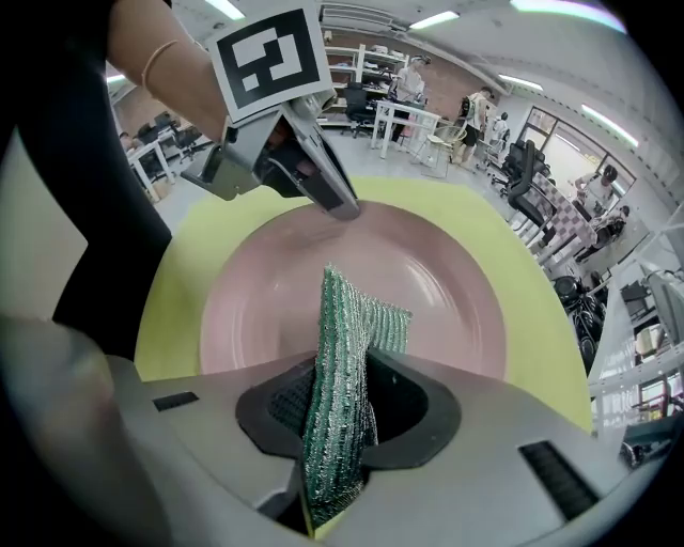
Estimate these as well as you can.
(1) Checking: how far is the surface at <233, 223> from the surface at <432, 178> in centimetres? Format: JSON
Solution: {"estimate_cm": 259.6}
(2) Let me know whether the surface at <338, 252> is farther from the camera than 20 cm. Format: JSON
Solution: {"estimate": false}
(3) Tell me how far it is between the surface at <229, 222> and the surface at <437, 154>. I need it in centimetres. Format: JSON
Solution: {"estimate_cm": 339.4}
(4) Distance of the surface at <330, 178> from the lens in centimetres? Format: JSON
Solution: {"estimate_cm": 12.7}
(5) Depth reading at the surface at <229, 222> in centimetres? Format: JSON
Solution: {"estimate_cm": 20.8}
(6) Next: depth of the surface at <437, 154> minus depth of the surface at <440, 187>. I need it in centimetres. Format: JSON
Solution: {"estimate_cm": 198.1}
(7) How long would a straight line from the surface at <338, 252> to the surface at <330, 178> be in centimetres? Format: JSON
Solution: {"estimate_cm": 7.4}
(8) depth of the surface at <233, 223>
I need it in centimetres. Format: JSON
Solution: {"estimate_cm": 20.7}
